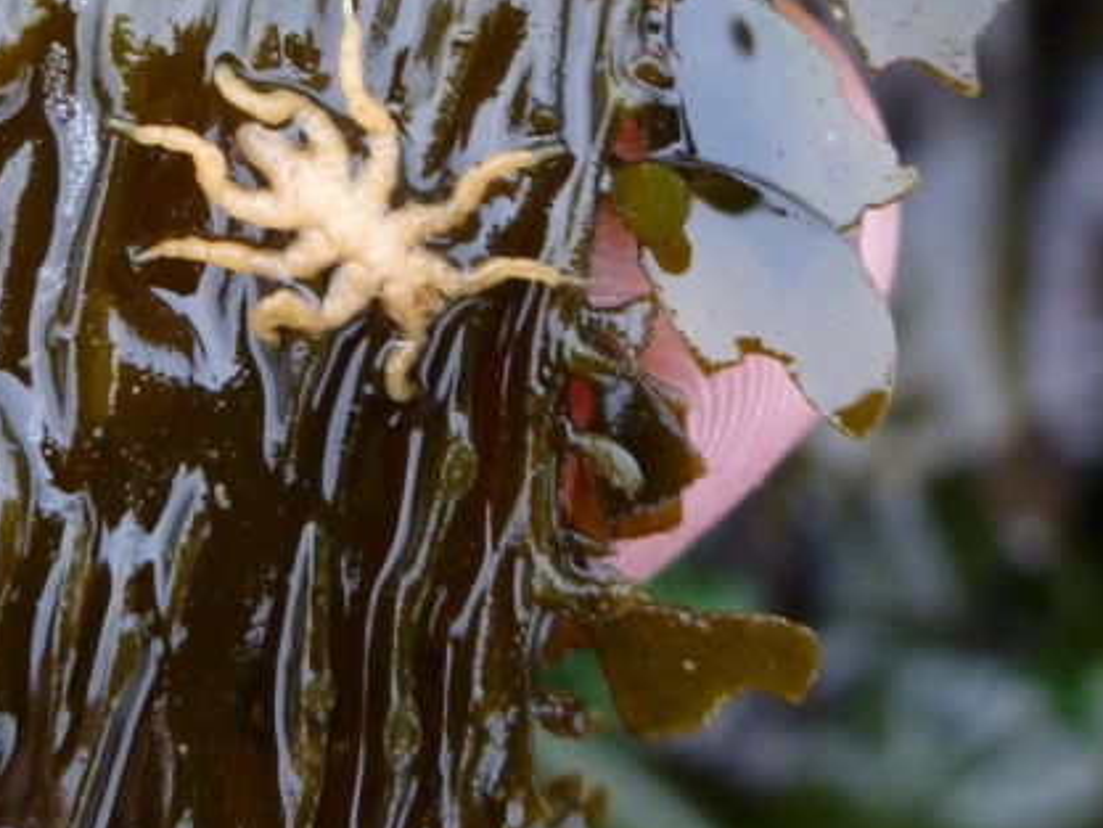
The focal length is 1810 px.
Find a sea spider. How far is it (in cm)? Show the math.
Position in the image: (339, 212)
Endpoints: (112, 123), (572, 281)
Span in pixels = √((572 − 112)² + (281 − 123)²) = 486 px
Physical span ≈ 1.6 cm
Depth = focal length × physical span / span in pixels = 1810 × 1.6 / 486 = 6.0 cm
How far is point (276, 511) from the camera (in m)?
0.060
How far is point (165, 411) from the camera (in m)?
0.059
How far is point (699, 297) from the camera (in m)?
0.059
